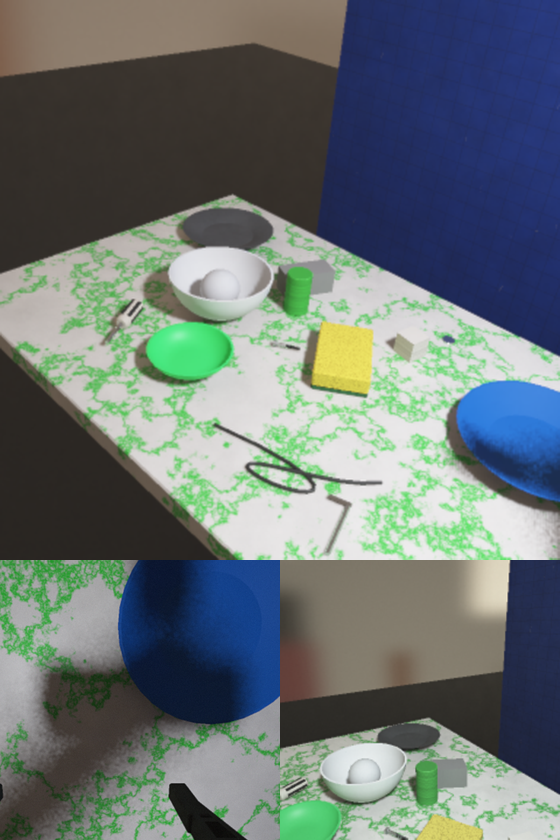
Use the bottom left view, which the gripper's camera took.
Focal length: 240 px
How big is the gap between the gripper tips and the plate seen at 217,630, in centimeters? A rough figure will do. 21 centimeters
